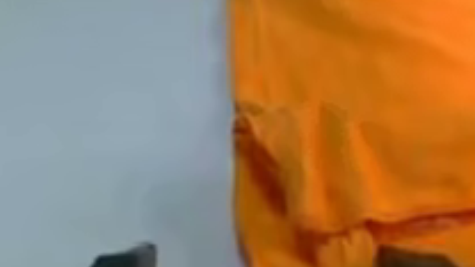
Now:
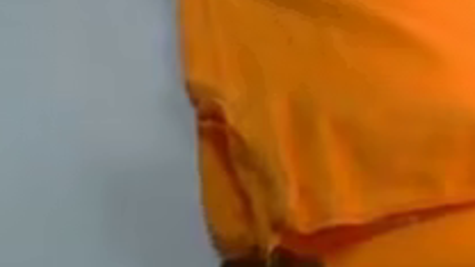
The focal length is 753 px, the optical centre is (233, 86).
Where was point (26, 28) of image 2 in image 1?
[67, 141]
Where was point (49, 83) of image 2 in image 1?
[95, 210]
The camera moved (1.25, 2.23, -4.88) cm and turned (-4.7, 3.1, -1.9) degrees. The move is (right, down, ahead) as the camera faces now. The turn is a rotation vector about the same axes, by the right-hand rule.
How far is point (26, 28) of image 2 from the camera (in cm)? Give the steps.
Match in image 1: (67, 141)
Lens distortion: small
Corrected for the turn = (67, 141) rotated by (4.7, -3.1, 1.9) degrees = (23, 73)
Disparity in y = 73 - 28 = 45 px
Pixels from centre = 73 - 86 = -13 px
Depth = (focal length * move down - pixels from centre * move ahead) / disparity = (753 * 2.23 - (-13) * (-4.88)) / 45 = (1679.19 - 63.44) / 45 = 1615.75 / 45 = 35.9 cm
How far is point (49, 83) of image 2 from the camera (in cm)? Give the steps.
Match in image 1: (95, 210)
Lens distortion: small
Corrected for the turn = (95, 210) rotated by (4.7, -3.1, 1.9) degrees = (51, 143)
Disparity in y = 143 - 83 = 60 px
Pixels from centre = 143 - 86 = 57 px
Depth = (focal length * move down - pixels from centre * move ahead) / disparity = (753 * 2.23 - 57 * (-4.88)) / 60 = (1679.19 - (-278.16)) / 60 = 1957.35 / 60 = 32.6 cm
